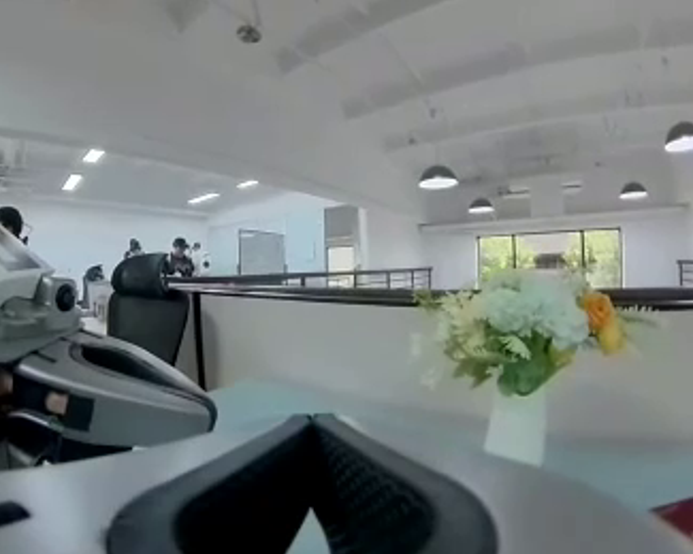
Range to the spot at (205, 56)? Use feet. 9.2 ft or so.
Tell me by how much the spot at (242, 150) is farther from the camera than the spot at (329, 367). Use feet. It's 8.6 ft farther away.
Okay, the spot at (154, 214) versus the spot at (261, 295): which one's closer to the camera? Going with the spot at (261, 295).
